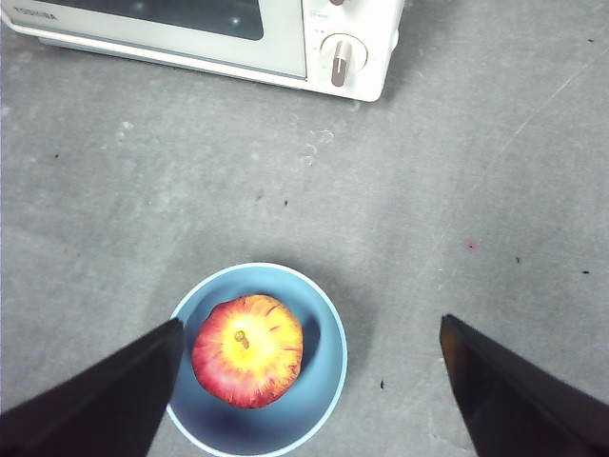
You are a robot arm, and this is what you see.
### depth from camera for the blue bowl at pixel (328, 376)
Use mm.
284

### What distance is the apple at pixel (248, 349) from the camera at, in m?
0.267

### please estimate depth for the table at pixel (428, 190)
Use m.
0.374

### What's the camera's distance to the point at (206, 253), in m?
0.357

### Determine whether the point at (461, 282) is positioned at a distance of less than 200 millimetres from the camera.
Nope

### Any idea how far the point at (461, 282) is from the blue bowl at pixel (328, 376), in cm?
13.5

